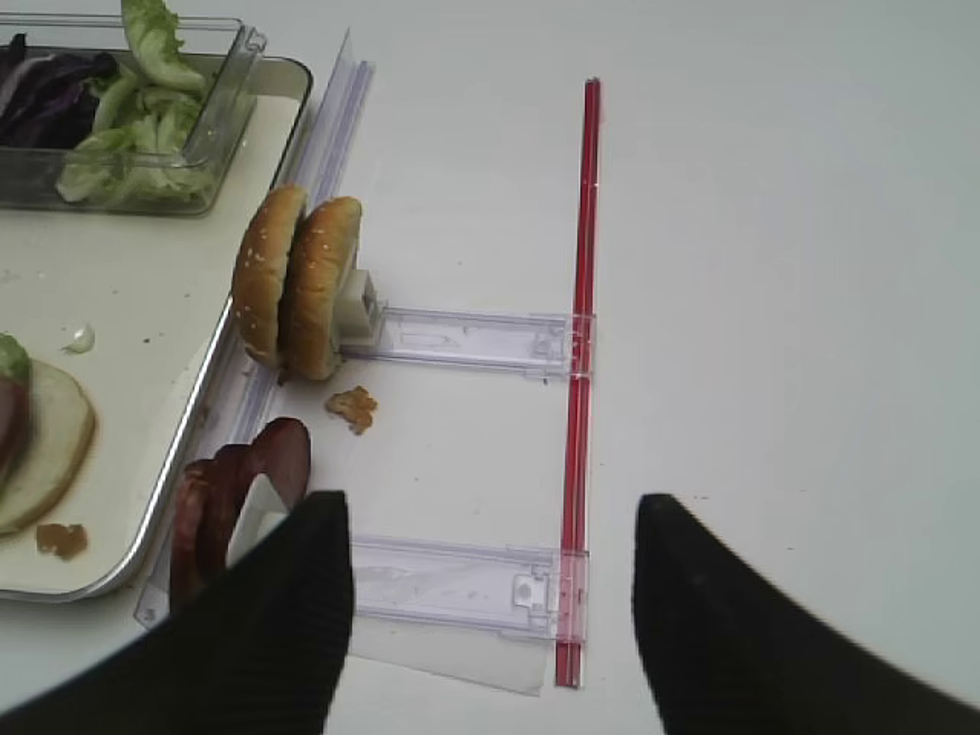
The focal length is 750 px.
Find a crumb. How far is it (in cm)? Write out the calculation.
Location: (354, 408)
Edge pixels: (339, 392), (371, 425)
Size in the image = sqrt((371 - 339)**2 + (425 - 392)**2) = 46 px
True size ~ 2.4 cm
Depth = focal length * true size / size in the image = 750 * 2.4 / 46 = 39.1 cm
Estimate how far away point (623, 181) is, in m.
0.460
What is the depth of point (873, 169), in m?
0.465
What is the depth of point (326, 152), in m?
0.476
